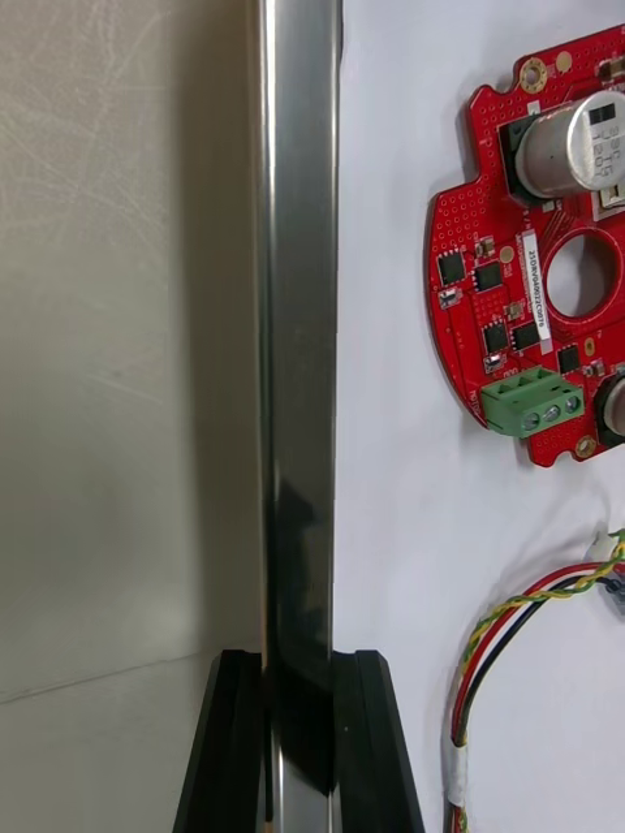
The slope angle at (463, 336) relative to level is 5 deg.
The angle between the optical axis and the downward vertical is 26 deg.
